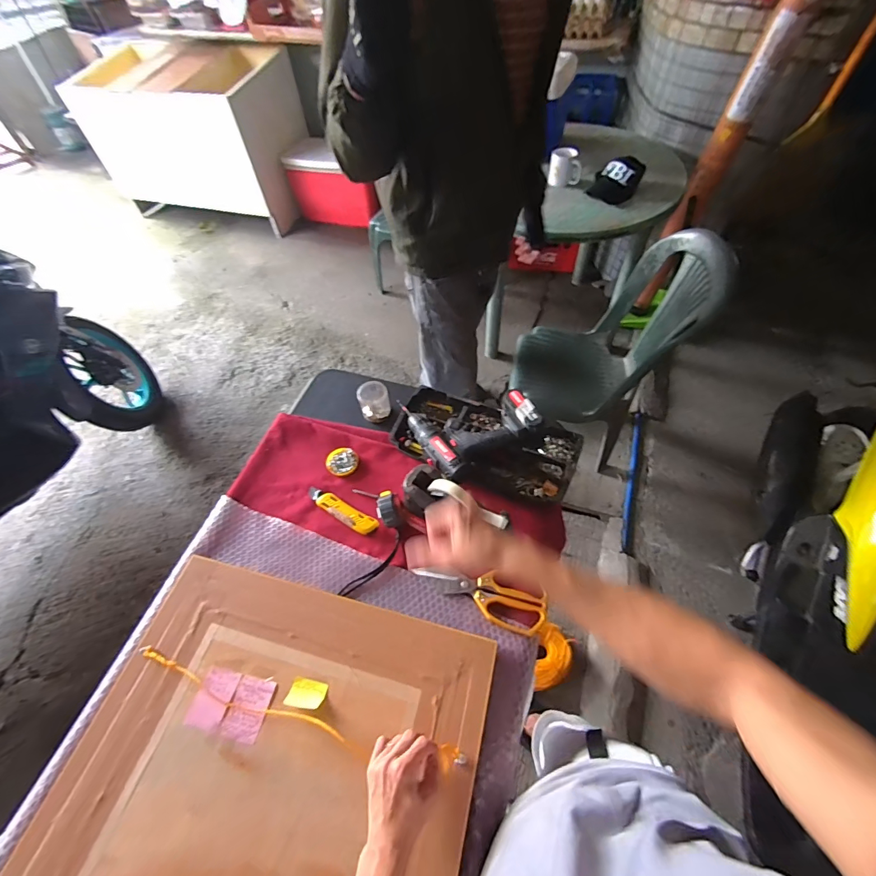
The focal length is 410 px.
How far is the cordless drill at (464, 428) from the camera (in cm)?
80.9
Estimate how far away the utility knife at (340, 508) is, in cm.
77.4
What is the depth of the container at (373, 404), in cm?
88.4
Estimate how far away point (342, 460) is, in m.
0.827
